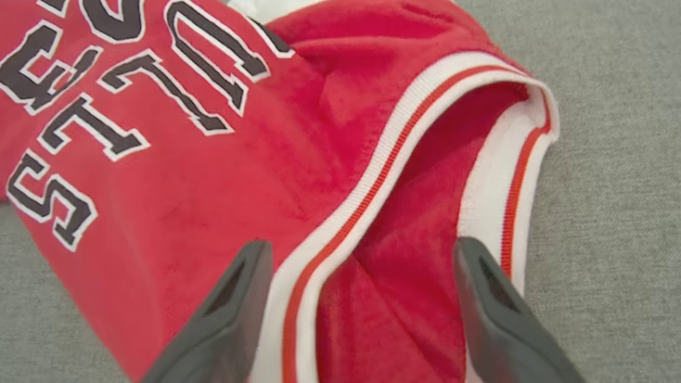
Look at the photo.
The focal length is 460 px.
Query: As seen in the photo, which lies farther from the camera: the spot at pixel [322, 62] or the spot at pixel [491, 349]?
Result: the spot at pixel [322, 62]
Query: How far does the camera sit from the spot at pixel [49, 252]?
Result: 17.3 cm
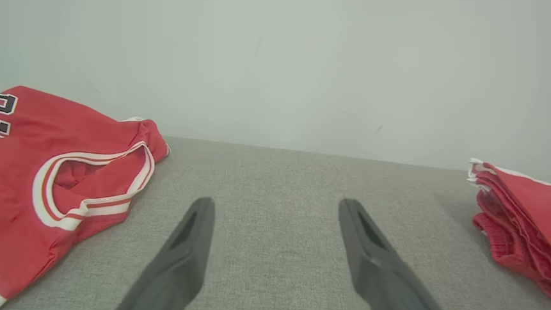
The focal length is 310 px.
Query: As seen in the photo, which lies farther from the camera: the spot at pixel [90, 86] or the spot at pixel [254, 155]?
Result: the spot at pixel [90, 86]
Query: How far does the camera sit from the spot at pixel [345, 175]?
Result: 40.1 cm
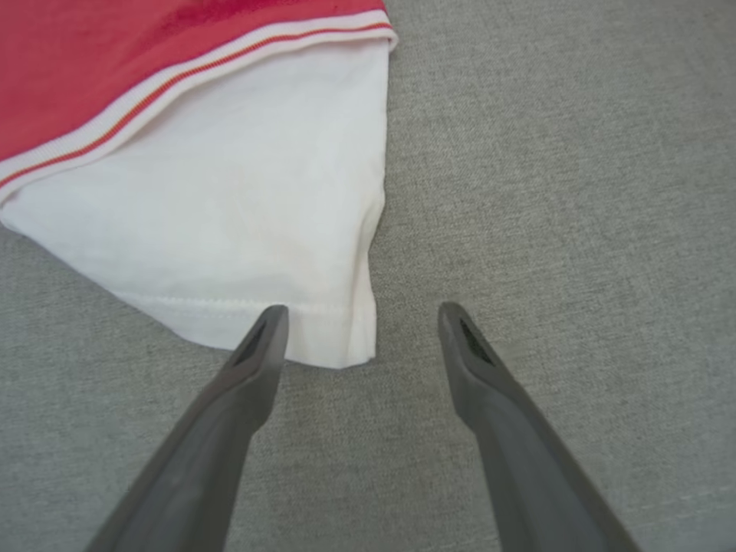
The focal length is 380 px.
Query: As seen in the photo, which lies farther from the camera: the spot at pixel [47, 112] or the spot at pixel [596, 317]?
Result: the spot at pixel [47, 112]
Query: How far does the camera sit from the spot at pixel [264, 491]?
Result: 10.8 cm
